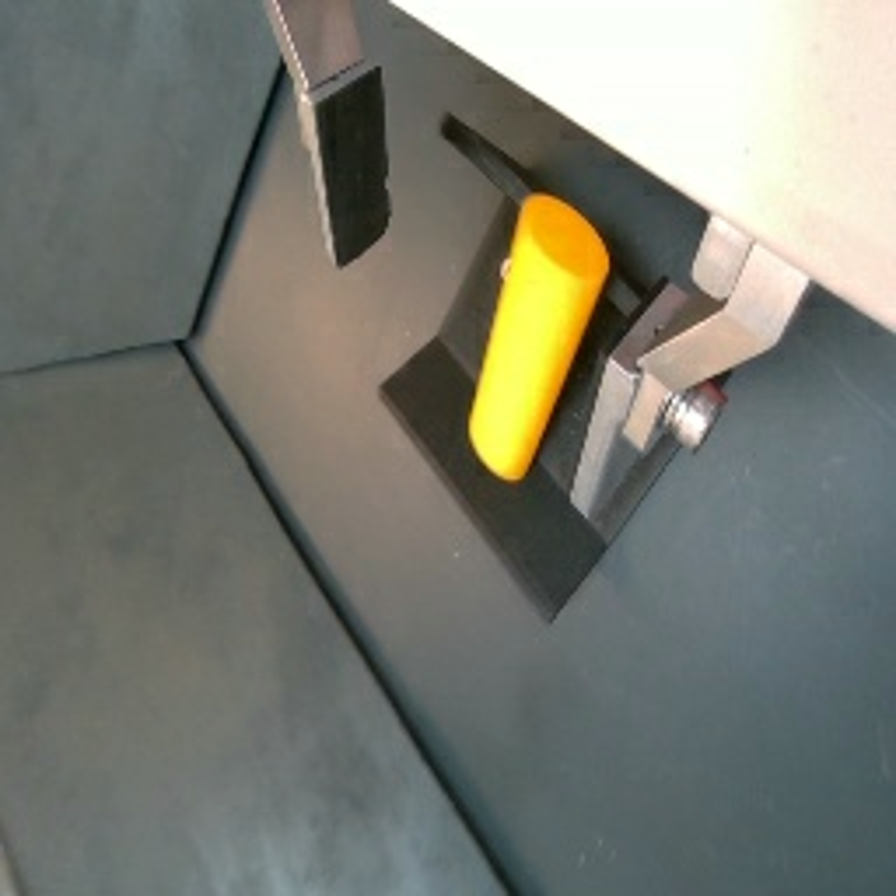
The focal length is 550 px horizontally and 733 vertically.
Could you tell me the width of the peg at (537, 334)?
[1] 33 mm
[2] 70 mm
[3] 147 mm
1
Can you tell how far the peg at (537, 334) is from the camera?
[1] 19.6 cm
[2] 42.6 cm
1
